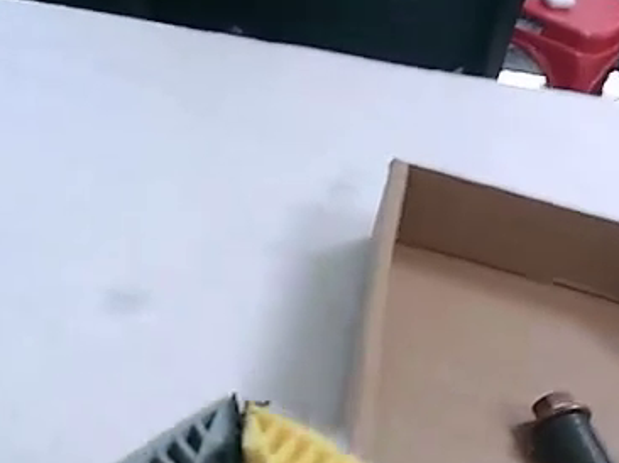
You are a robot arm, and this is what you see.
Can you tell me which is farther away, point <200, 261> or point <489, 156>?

In terms of distance to the camera, between point <200, 261> and point <489, 156> the larger belongs to point <489, 156>.

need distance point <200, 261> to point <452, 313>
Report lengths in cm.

Between point <200, 261> and point <452, 313>, the distance is 11 centimetres.

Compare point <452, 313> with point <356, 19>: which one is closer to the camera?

Of point <356, 19> and point <452, 313>, the one nearer the lens is point <452, 313>.

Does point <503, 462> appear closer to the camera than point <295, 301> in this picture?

yes

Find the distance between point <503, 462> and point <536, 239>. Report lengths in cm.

The segment joining point <503, 462> and point <536, 239> has a length of 11 centimetres.

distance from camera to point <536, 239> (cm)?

The z-distance from the camera to point <536, 239> is 33 centimetres.

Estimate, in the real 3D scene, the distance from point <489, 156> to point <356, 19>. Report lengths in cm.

A straight line from point <489, 156> to point <356, 19> would be 38 centimetres long.

